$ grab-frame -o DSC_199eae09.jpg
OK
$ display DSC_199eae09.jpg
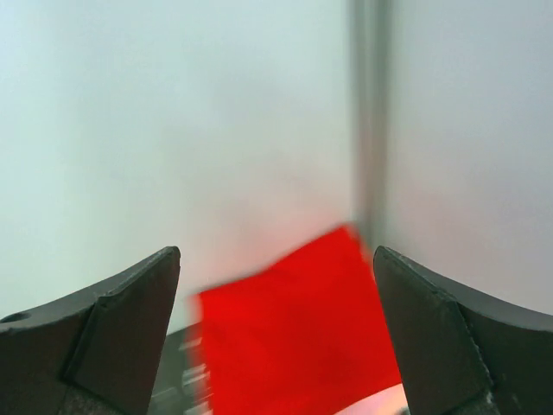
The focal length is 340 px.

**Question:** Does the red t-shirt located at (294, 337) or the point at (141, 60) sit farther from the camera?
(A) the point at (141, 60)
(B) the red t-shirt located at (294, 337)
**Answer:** B

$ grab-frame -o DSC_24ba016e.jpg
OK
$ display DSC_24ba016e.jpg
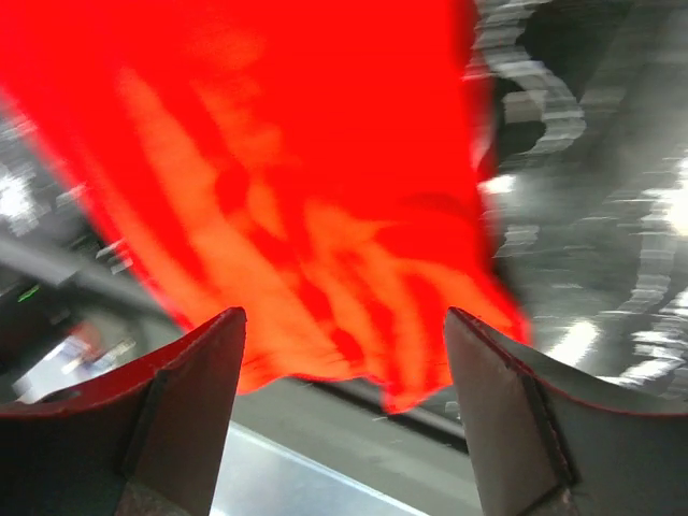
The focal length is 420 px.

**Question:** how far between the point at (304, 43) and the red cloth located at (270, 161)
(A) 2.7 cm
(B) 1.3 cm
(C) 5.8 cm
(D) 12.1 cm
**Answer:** C

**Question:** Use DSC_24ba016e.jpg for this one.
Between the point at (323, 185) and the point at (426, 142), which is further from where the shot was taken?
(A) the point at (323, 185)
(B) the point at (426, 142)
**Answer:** A

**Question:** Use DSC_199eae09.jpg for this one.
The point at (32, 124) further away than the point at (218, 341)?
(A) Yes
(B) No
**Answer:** B

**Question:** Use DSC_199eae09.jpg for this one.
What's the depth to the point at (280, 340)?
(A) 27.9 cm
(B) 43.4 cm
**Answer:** B

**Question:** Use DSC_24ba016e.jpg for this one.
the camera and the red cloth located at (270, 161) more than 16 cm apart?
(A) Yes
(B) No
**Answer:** A

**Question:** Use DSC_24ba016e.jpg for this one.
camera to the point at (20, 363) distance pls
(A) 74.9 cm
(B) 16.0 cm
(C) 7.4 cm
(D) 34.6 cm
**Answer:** D

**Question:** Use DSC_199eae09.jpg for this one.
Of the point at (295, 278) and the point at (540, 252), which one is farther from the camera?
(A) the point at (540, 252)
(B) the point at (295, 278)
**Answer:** B

